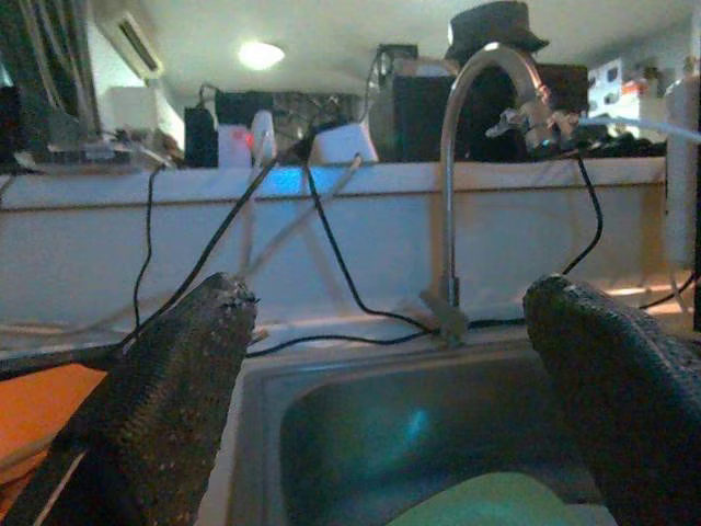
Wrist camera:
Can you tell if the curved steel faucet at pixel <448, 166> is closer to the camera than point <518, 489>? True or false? false
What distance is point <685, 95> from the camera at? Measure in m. 0.515 meters
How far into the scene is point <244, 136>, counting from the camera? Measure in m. 0.580 meters
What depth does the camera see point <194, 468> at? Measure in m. 0.070 meters
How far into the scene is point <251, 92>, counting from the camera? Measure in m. 0.593 meters
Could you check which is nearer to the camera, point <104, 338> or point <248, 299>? point <248, 299>
